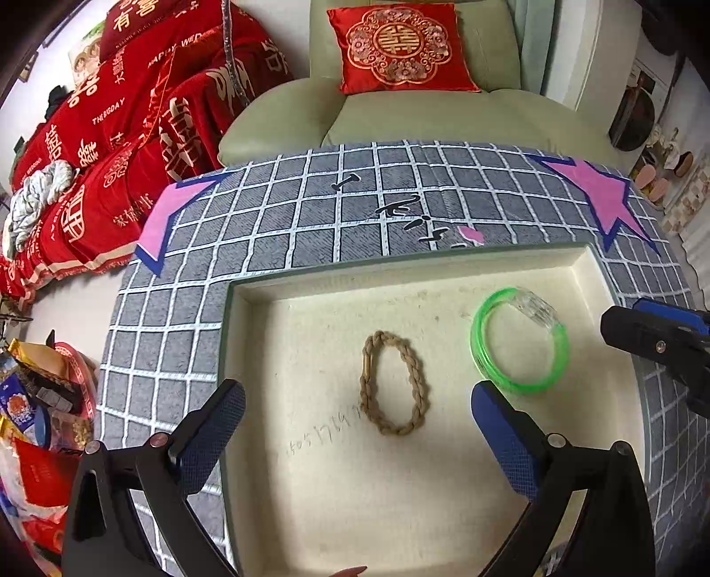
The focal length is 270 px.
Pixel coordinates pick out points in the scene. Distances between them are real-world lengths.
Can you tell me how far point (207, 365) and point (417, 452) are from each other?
162 mm

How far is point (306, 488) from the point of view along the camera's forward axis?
0.140 meters

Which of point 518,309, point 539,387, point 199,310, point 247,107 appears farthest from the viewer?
point 247,107

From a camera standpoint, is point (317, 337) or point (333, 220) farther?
point (333, 220)

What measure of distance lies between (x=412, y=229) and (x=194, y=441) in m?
0.210

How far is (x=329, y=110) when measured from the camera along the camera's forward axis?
54.0cm

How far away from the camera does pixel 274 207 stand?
25.1cm

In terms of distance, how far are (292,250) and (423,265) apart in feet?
0.360

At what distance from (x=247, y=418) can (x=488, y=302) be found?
0.180m

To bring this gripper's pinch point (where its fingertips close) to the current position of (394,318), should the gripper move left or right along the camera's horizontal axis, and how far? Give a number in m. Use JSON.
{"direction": "right", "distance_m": 0.025}

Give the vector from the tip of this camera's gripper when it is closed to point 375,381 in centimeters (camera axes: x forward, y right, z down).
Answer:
(3.8, 1.1, 1.5)

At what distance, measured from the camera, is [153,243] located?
0.828ft

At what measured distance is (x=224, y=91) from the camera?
19.78 inches

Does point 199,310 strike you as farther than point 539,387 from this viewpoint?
Yes

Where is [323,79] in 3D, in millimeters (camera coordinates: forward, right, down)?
(624, -105, -686)

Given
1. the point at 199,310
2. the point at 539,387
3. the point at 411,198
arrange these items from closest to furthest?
the point at 539,387 → the point at 199,310 → the point at 411,198

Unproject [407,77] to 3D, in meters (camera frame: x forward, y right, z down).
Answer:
(0.566, 0.138, -0.638)

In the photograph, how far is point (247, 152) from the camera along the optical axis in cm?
45.8

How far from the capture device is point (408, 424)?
15.2 cm

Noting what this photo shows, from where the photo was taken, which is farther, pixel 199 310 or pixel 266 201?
pixel 266 201

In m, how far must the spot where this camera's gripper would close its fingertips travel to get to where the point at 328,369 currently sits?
0.048

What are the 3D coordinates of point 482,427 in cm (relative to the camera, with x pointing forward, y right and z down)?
(9.3, 4.9, 4.9)

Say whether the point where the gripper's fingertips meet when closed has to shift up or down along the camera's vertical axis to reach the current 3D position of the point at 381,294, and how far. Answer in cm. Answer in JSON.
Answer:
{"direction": "up", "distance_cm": 4.1}

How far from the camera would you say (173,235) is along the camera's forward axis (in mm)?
253

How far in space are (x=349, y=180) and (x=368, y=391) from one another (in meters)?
0.203

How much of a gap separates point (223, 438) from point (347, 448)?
89 millimetres

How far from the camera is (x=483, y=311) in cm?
16.9
